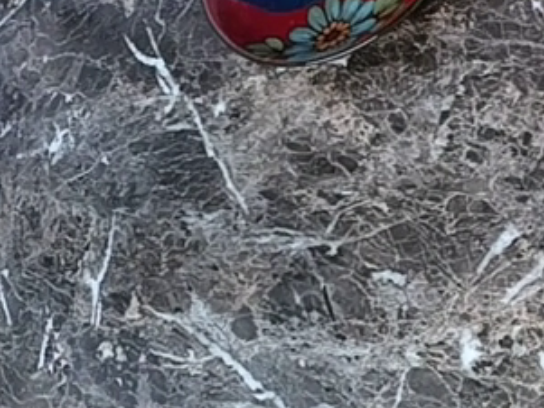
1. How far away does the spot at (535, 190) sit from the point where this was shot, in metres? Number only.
0.224
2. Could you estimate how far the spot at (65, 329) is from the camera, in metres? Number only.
0.390
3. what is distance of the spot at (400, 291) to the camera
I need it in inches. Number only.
9.9
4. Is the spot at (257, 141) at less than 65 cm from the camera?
Yes.
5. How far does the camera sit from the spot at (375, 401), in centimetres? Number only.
24.9
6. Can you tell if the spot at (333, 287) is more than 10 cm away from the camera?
Yes.
